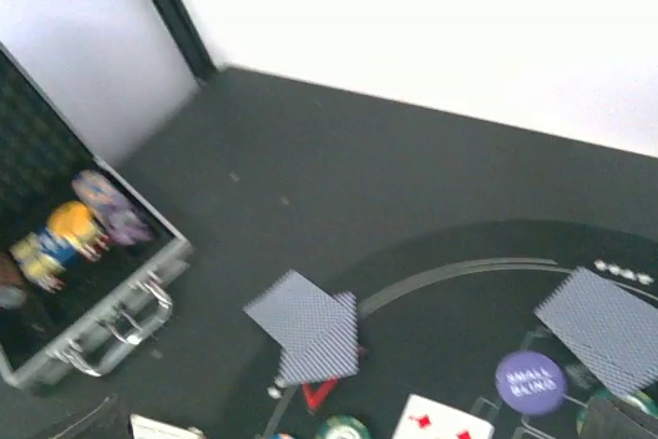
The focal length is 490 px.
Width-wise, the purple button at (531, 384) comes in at 0.048 metres.
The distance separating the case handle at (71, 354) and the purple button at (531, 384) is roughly 0.405 metres.
